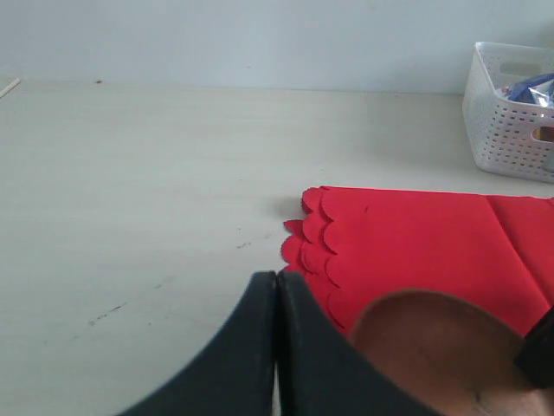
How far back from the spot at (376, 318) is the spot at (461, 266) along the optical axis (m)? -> By about 0.069 m.
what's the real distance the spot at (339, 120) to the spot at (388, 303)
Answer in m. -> Approximately 0.323 m.
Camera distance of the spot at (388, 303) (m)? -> I'd say 0.291 m.
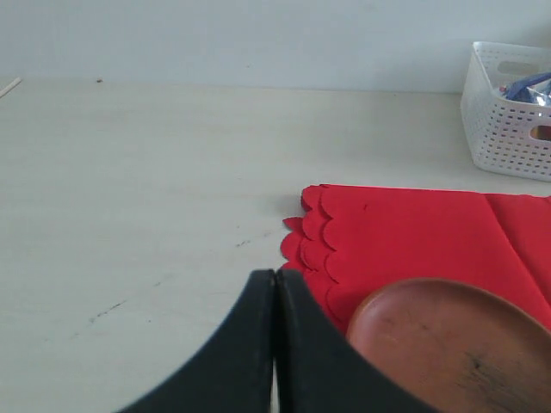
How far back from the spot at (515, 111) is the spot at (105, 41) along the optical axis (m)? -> By about 0.169 m.
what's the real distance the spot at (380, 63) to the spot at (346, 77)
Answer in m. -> Approximately 0.052 m.
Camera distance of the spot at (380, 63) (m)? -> I'd say 0.615 m.
